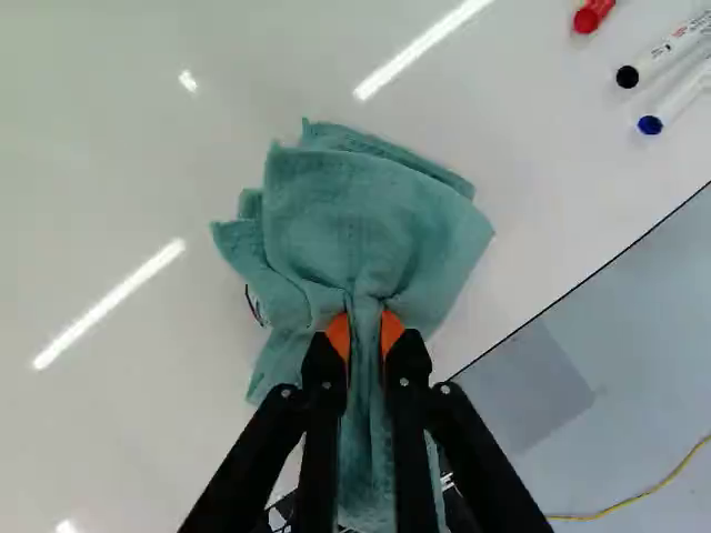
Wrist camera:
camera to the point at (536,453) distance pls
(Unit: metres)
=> About 1.042 m
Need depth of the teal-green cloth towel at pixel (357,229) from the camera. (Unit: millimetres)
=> About 174 mm
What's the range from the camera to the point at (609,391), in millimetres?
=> About 1001 mm
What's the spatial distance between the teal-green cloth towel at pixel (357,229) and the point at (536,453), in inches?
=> About 52.5 in
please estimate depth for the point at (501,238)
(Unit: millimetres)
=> About 205 mm
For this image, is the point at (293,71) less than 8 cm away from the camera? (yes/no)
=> No
